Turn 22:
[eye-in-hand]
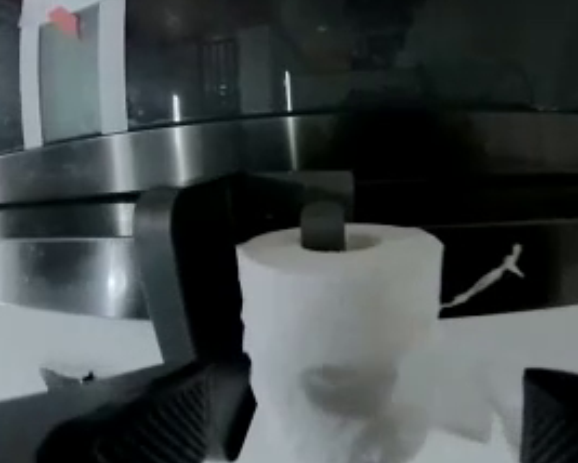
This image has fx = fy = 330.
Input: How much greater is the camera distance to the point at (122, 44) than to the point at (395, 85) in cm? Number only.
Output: 6.2
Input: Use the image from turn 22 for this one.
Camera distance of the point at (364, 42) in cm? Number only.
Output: 39.3
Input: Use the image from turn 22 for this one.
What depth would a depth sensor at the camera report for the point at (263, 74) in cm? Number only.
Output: 43.2
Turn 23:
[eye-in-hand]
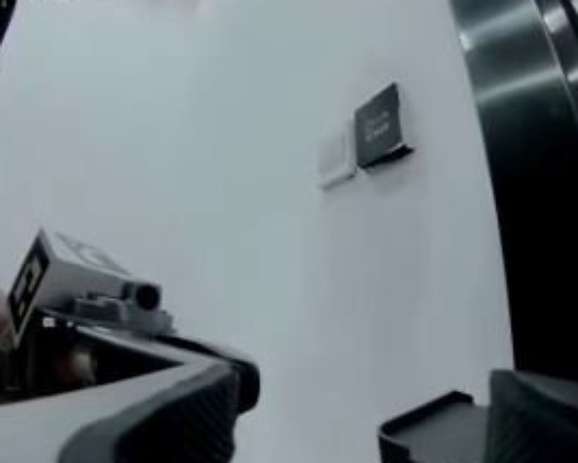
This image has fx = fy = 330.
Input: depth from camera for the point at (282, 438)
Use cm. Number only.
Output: 56.0
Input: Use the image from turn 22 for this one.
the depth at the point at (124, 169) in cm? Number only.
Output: 50.3
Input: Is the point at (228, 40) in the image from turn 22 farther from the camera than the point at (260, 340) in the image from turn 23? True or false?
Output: False
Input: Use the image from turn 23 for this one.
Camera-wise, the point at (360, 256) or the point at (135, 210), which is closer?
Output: point at (360, 256)
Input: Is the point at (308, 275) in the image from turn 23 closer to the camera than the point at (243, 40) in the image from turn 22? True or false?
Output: False
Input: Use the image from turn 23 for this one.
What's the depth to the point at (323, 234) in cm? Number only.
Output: 49.7
